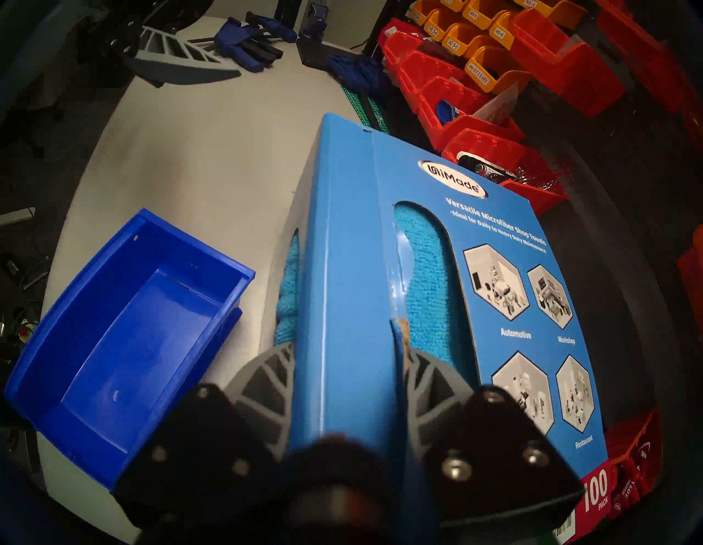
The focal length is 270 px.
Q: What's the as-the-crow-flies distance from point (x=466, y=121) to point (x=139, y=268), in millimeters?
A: 417mm.
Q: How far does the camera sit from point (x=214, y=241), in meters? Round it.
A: 0.28m.
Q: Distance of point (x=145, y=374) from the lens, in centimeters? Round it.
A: 20cm.
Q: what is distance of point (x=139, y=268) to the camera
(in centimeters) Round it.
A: 21cm.
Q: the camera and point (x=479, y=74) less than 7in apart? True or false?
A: False.
